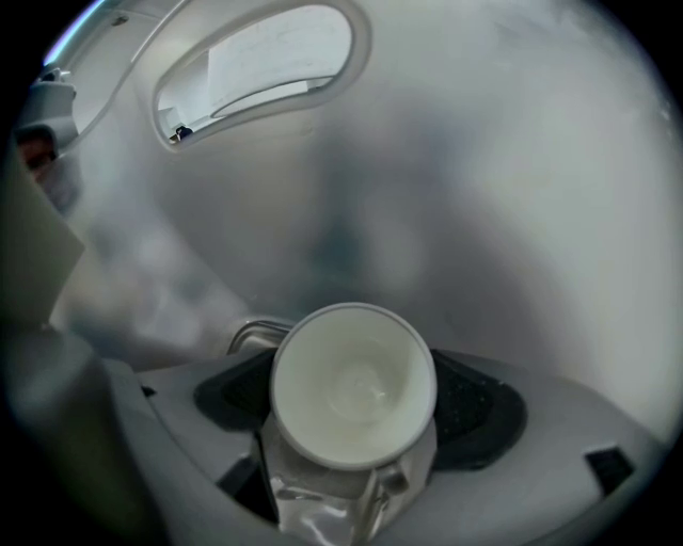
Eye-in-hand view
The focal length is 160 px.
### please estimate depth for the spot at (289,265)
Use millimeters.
222

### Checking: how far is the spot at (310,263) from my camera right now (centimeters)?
22.2

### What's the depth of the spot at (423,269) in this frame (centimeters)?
21.6

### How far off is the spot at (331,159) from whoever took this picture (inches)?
7.0

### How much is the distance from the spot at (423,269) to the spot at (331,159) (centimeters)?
19.2

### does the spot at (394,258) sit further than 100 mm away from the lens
yes

